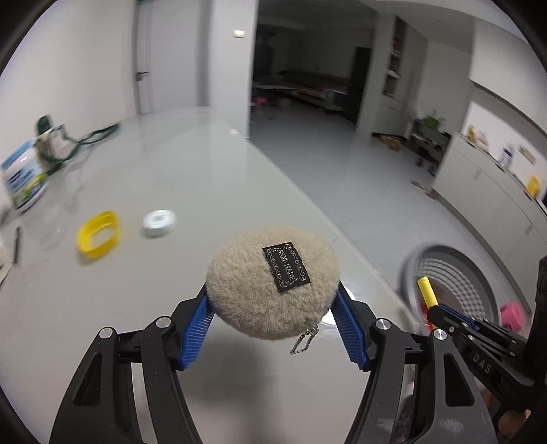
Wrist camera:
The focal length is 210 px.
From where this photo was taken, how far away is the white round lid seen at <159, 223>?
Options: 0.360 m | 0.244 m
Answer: 0.244 m
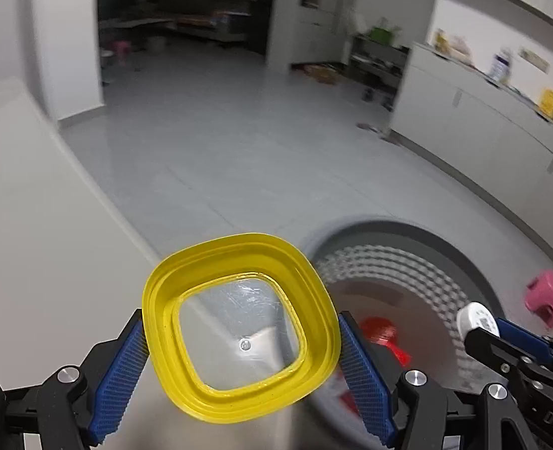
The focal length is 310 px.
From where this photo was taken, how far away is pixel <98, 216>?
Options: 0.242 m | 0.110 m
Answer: 0.242 m
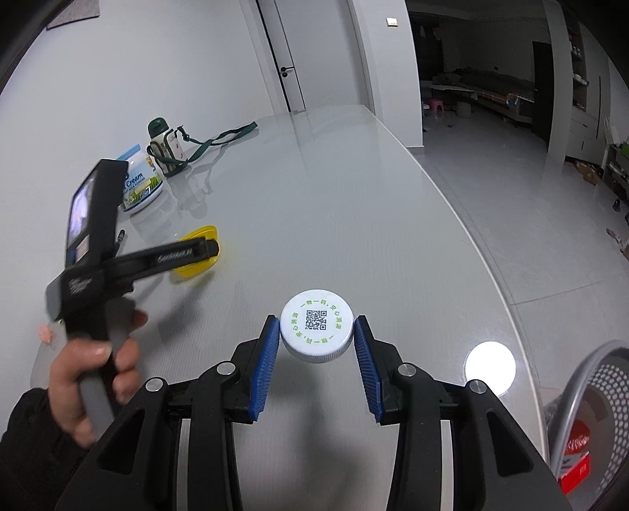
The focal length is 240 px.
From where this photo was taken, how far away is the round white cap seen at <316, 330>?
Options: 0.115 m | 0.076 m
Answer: 0.115 m
